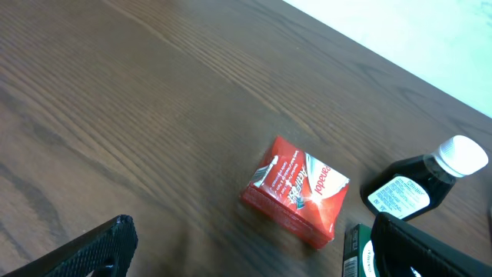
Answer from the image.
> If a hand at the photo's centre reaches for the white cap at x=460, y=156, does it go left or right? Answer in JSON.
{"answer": "right"}
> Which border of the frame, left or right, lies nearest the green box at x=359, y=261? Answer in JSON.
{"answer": "right"}
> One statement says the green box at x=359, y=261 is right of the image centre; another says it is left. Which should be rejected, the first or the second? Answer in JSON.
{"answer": "the second"}
